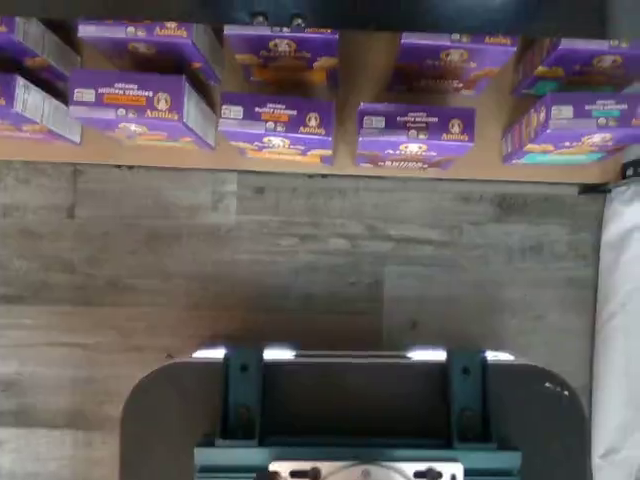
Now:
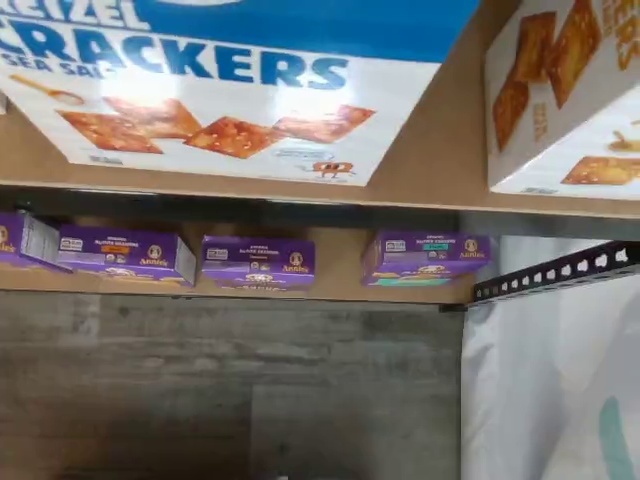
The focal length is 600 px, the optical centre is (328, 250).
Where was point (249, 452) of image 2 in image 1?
[382, 327]
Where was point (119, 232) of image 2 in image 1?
[274, 100]
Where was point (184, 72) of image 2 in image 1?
out of view
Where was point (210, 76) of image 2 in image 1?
out of view
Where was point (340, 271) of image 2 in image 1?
[479, 149]
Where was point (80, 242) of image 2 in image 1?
[240, 110]
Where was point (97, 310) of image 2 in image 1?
[234, 188]
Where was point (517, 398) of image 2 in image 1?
out of view
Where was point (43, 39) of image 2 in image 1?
out of view
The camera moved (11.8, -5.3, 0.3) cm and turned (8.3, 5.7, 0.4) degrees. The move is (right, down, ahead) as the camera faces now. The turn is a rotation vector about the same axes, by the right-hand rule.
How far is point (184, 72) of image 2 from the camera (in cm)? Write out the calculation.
Same point in image 1: out of view, so can't triangulate
Depth by eye: about 18.2 cm
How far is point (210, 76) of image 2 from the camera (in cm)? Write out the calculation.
Same point in image 1: out of view, so can't triangulate
Depth by eye: about 18.3 cm
